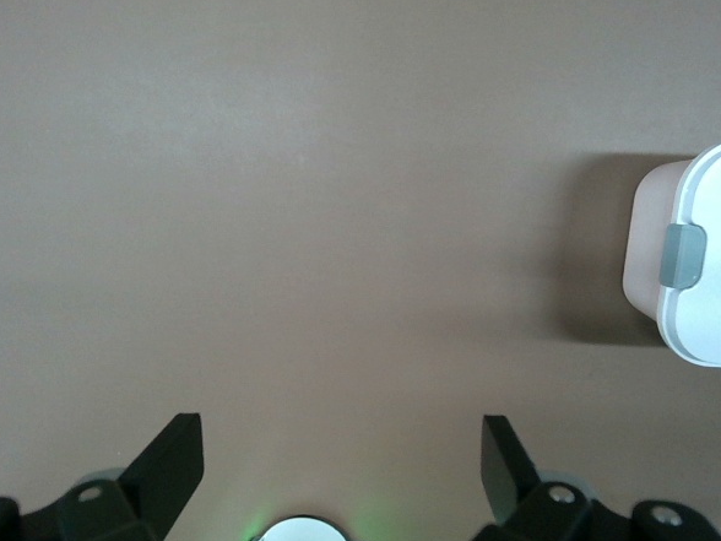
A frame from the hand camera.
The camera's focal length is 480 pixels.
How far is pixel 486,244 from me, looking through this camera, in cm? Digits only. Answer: 61.9
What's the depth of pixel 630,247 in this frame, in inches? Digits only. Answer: 23.2
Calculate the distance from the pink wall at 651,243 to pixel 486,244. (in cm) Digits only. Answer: 19.0
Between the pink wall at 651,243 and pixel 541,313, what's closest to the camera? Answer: pink wall at 651,243
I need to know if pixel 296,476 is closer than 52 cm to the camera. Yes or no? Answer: no
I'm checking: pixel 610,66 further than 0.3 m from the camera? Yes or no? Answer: yes
